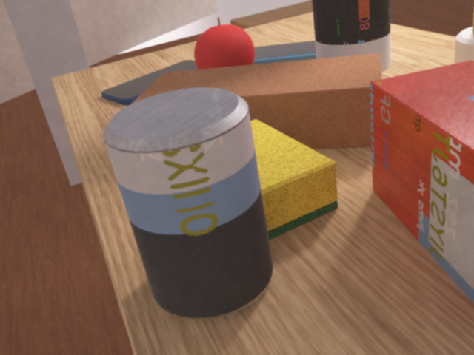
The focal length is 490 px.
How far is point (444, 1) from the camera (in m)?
4.496
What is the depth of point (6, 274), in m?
1.817
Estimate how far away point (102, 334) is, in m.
1.466
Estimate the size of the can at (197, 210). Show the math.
True size ≈ 12.5 cm
Opposite edges: (168, 91), (224, 315)
Size in the image = √((224 - 168)² + (315 - 91)²) = 231 px
